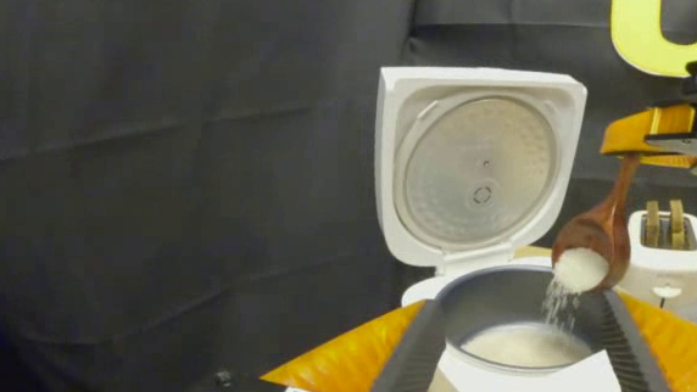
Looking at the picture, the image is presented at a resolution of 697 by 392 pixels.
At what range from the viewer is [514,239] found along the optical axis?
0.502 meters

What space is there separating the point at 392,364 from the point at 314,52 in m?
0.851

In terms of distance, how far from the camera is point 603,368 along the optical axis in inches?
9.48

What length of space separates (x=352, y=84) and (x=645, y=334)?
92.0 centimetres

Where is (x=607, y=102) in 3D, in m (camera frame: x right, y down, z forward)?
(0.584, -0.238, 0.718)

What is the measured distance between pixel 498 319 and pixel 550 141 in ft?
0.926

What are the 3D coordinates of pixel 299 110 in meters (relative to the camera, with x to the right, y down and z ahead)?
(-0.119, -0.210, 0.865)

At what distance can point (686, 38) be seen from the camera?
1.797ft

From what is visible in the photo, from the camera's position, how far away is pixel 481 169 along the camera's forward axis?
16.96 inches

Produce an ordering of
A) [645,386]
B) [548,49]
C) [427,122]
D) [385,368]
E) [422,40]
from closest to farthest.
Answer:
[645,386] → [385,368] → [427,122] → [548,49] → [422,40]

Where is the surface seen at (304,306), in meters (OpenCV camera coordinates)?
(-0.136, 0.318, 0.980)

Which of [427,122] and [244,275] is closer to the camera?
[427,122]

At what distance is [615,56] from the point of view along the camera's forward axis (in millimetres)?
676

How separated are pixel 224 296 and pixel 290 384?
2.685ft

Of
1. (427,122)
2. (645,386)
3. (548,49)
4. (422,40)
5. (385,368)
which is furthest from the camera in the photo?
(422,40)

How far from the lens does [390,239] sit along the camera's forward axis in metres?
0.445

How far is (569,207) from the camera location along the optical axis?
2.775ft

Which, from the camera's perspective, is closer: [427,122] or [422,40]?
[427,122]

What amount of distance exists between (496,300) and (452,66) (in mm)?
737

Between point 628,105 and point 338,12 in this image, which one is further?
point 338,12

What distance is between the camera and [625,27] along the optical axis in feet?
2.083

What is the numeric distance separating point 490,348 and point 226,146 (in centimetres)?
63.0

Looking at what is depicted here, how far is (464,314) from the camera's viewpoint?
1.474 feet
